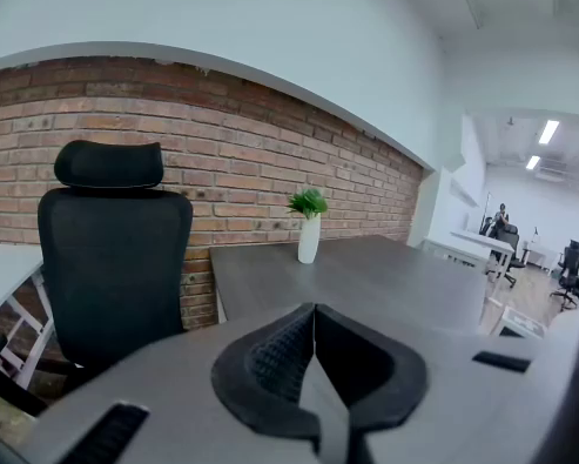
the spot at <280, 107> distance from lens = 674mm.
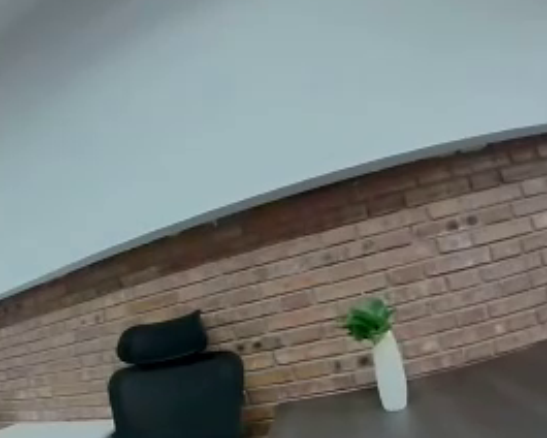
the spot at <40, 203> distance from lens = 1169mm.
